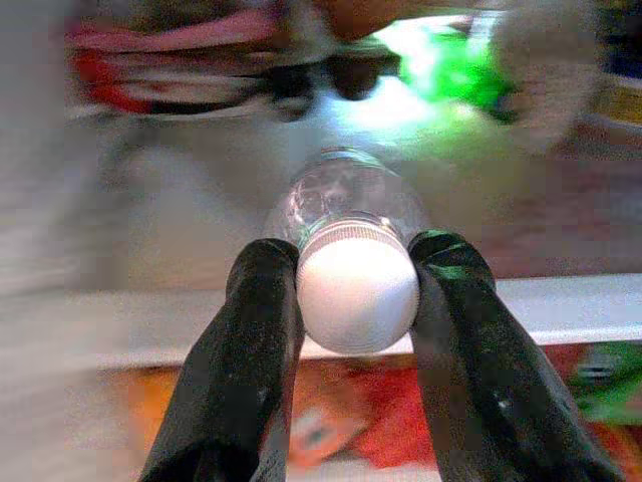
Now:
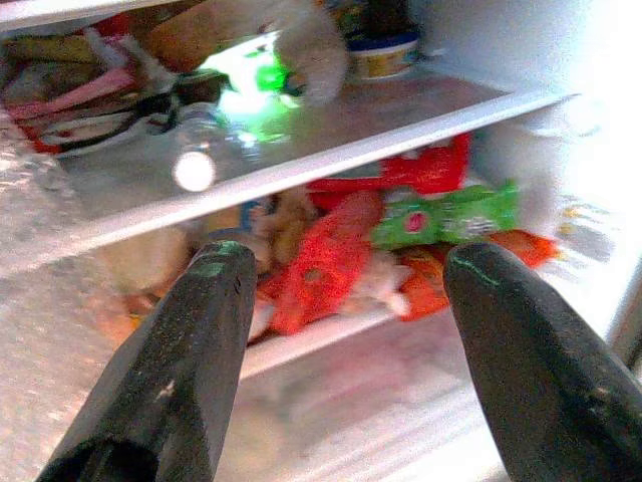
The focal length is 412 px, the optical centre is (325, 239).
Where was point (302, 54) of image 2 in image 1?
[537, 62]
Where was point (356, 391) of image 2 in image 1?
out of view
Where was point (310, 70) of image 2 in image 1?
[542, 91]
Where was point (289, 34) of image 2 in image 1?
[522, 22]
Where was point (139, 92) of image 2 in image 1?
[275, 54]
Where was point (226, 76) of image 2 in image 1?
[397, 59]
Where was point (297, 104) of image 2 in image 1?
[499, 137]
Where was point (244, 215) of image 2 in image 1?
hidden
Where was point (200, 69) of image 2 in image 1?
[367, 39]
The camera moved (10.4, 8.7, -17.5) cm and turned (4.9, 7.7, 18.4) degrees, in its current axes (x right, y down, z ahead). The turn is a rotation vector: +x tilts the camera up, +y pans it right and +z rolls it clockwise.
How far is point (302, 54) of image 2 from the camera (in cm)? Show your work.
In image 1: (537, 62)
Lens distortion: small
Without the rotation = (537, 62) rotated by (-4.9, -7.7, -18.4) degrees = (411, 65)
Disparity in x = 411 - 302 = 109 px
Pixels from centre = 411 - 325 = 86 px
Depth = (focal length * move right - pixels from centre * move ahead) / disparity = (412 * 10.4 - 86 * (-17.5)) / 109 = (4284.8 - (-1505)) / 109 = 5789.8 / 109 = 53.1 cm
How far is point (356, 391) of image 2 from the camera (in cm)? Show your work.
In image 1: out of view, so can't triangulate
Estimated depth ~ 60.3 cm
